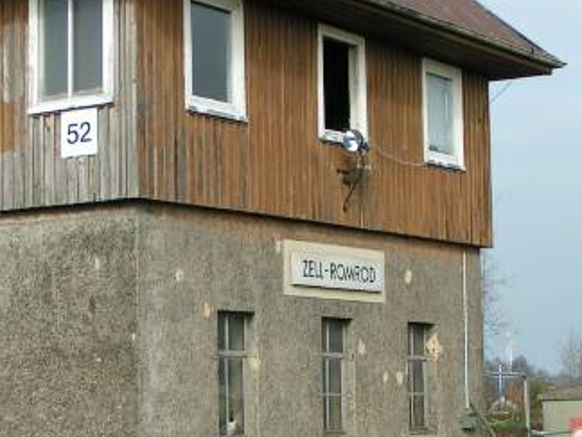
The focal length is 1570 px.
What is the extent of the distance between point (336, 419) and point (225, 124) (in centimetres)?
397

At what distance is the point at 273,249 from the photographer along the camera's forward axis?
17.1 m

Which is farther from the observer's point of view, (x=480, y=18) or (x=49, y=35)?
(x=480, y=18)

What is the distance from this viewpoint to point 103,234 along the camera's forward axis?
602 inches

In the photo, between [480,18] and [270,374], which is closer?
[270,374]

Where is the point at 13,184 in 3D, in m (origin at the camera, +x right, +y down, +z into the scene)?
(-2.81, -0.34, 15.82)

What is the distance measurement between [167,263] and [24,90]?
232 cm

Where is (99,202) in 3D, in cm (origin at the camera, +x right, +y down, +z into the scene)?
(-186, -16, 1525)

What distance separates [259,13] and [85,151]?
9.20 ft

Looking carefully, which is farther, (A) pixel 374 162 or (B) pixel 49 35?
(A) pixel 374 162

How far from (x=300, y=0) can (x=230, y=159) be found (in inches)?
82.3

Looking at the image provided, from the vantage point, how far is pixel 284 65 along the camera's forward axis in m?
17.3

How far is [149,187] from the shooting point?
15.1m

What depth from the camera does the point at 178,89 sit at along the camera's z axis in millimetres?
15592

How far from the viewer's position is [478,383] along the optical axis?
21.1 metres

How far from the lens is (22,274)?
15760 millimetres

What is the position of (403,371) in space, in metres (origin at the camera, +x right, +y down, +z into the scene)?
(1.38, 1.88, 19.44)

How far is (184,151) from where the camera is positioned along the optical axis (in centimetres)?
1563

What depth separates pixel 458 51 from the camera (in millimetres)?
20298

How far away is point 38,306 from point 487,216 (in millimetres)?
7905

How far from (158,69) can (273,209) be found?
2.40 metres
